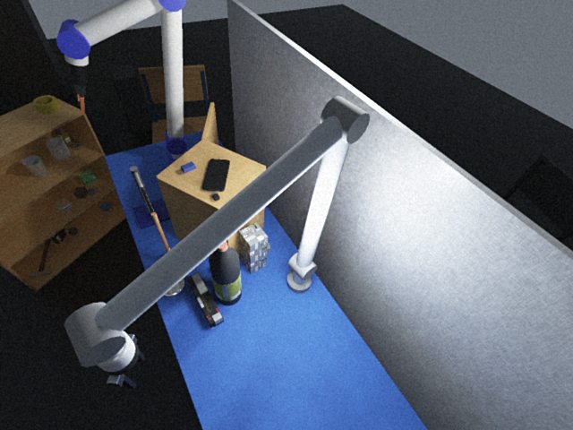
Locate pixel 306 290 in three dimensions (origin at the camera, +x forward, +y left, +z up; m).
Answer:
(1.093, -0.072, -0.271)

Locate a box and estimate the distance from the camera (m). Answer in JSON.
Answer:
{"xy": [253, 247], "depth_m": 1.003}

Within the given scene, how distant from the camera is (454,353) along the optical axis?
868mm

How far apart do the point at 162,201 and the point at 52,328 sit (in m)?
1.150

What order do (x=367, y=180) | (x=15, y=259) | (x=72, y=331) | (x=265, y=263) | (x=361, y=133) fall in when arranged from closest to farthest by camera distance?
(x=72, y=331) < (x=361, y=133) < (x=367, y=180) < (x=265, y=263) < (x=15, y=259)

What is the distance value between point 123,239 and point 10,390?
961mm

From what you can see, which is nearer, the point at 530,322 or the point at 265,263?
the point at 530,322

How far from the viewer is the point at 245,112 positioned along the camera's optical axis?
1539mm

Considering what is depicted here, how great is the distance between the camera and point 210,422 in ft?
2.735

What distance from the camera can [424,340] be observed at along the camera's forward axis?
37.88 inches

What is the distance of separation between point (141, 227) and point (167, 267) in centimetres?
79.3

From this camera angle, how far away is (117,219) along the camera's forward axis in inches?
87.69

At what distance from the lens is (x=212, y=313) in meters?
0.982

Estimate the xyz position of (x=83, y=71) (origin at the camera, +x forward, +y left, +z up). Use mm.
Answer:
(1057, 701, 497)

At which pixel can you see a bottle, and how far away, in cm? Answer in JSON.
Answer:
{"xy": [226, 274], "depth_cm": 87.7}

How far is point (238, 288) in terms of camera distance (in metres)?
0.996

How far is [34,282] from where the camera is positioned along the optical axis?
74.02 inches

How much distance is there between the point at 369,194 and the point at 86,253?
1971mm

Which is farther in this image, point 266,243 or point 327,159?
point 266,243

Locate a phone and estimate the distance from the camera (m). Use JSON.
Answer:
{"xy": [216, 175], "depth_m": 0.961}
